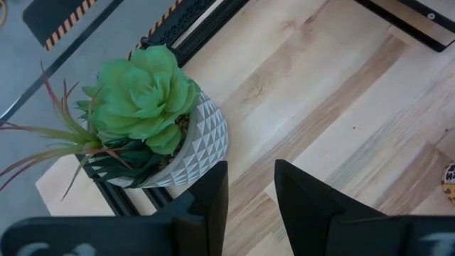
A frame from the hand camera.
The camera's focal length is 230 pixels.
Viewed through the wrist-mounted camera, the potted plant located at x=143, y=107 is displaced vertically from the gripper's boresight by 0.7 centimetres up.
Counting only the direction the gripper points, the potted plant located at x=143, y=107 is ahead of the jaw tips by 9.4 centimetres.
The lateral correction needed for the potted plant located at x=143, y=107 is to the left.
